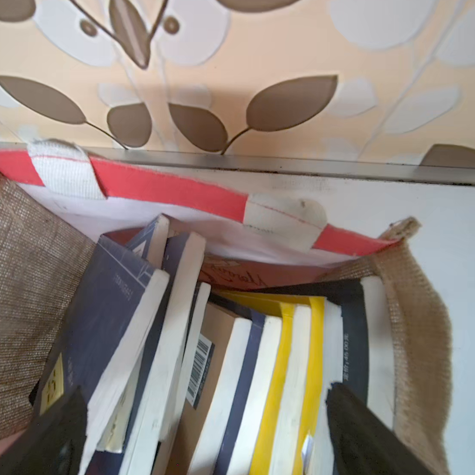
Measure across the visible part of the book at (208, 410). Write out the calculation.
Actual size ≈ 3.1 cm
Opposite edges: (185, 403), (228, 417)
Apparent size = √((228 − 185)² + (417 − 403)²) = 45 px
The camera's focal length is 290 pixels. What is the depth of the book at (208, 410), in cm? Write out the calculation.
Depth = focal length × actual size / apparent size = 290 × 3.1 / 45 = 20.0 cm
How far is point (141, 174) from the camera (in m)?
0.16
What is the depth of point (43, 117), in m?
0.44
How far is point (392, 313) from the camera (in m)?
0.14
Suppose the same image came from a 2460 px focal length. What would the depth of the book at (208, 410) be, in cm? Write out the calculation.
Depth = focal length × actual size / apparent size = 2460 × 3.1 / 45 = 169.5 cm
